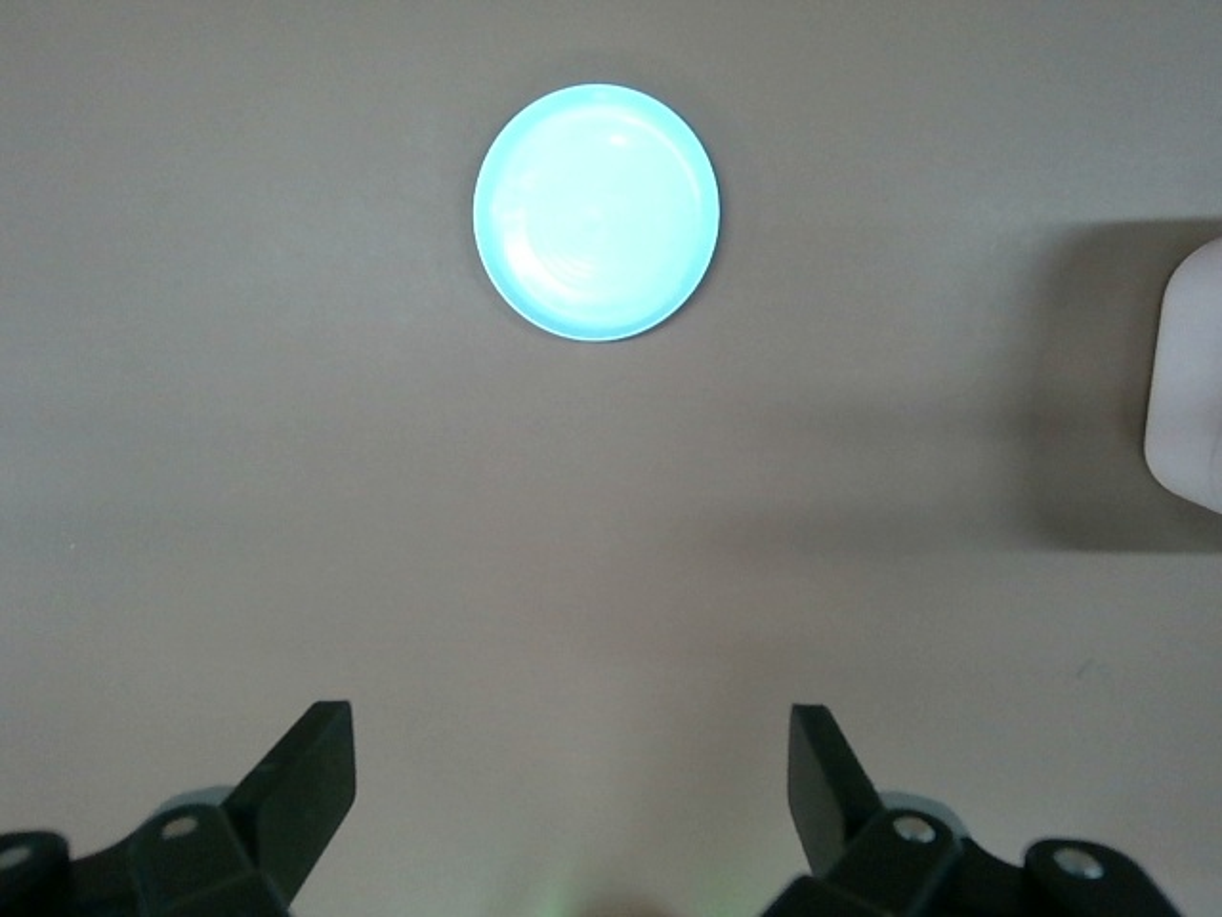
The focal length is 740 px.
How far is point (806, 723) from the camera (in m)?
0.15
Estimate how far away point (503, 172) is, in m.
0.56
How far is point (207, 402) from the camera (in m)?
0.62
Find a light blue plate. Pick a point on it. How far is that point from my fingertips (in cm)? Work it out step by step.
Where the fingertips would meet: pixel (570, 746), depth ≈ 16.4 cm
Light blue plate: pixel (596, 190), depth ≈ 56.2 cm
Ahead = object depth − fingertip depth = 56.2 − 16.4 = 39.8 cm
Right of the fingertips ≈ -0.5 cm
Down from the fingertips ≈ -27.2 cm
Straight-line distance = √(ahead² + right² + down²) = √(39.8² + (-0.5)² + (-27.2)²) = 48.2 cm
